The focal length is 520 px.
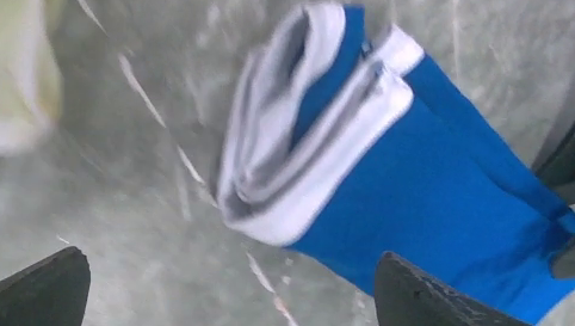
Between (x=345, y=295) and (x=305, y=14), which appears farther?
(x=345, y=295)

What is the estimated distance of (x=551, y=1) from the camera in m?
0.306

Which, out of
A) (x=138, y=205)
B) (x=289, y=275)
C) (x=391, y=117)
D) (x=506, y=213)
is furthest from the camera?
(x=506, y=213)

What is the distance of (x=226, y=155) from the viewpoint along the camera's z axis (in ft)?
0.712

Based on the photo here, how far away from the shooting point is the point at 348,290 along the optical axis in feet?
0.861

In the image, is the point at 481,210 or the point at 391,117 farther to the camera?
the point at 481,210

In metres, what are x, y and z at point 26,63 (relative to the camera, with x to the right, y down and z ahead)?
(-0.088, -0.033, 0.169)

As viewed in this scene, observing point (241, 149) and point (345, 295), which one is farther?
point (345, 295)

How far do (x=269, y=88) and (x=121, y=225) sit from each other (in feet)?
0.265

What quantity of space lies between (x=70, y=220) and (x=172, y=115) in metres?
0.057

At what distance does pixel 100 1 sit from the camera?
0.610ft

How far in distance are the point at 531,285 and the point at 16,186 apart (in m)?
0.257

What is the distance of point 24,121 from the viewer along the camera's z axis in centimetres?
17.4

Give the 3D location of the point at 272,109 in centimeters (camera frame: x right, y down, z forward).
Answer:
(-0.6, -2.2, 21.1)

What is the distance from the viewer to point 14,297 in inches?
3.85

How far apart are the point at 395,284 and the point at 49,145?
0.132 metres

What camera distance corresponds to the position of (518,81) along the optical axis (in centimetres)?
30.2

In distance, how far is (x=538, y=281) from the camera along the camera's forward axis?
0.282 meters

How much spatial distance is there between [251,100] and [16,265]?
111 millimetres

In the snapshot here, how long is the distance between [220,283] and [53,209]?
0.258 ft

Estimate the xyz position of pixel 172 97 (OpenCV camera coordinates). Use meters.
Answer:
(-0.046, -0.026, 0.204)

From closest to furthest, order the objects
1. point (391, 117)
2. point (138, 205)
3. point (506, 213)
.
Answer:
point (138, 205)
point (391, 117)
point (506, 213)

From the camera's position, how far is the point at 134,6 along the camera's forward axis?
0.631 feet
